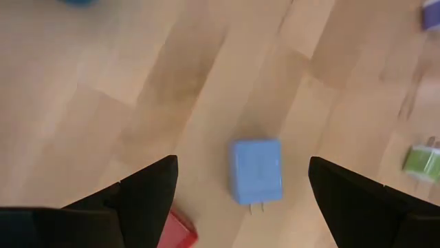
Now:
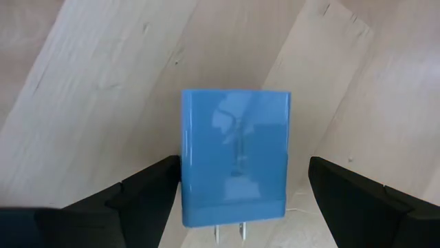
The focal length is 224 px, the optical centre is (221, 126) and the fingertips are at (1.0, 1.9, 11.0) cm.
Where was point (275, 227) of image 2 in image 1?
[279, 206]
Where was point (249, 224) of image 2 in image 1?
[265, 205]
